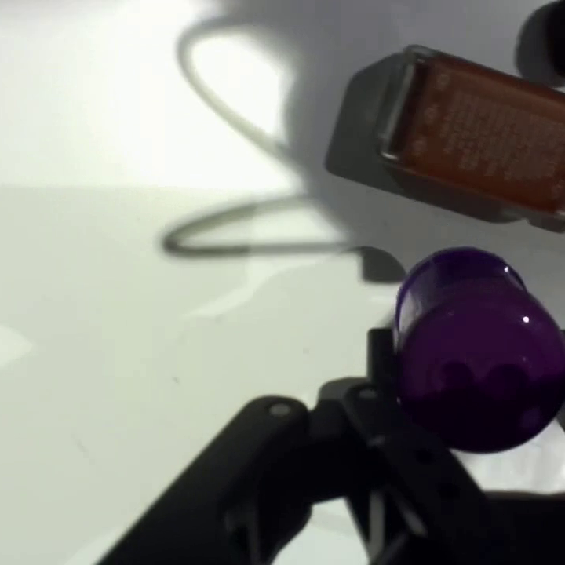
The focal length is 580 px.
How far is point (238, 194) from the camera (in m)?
0.25
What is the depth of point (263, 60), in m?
0.23
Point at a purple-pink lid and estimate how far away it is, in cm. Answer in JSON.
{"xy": [482, 346], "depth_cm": 14.0}
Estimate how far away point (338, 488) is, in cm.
12.0
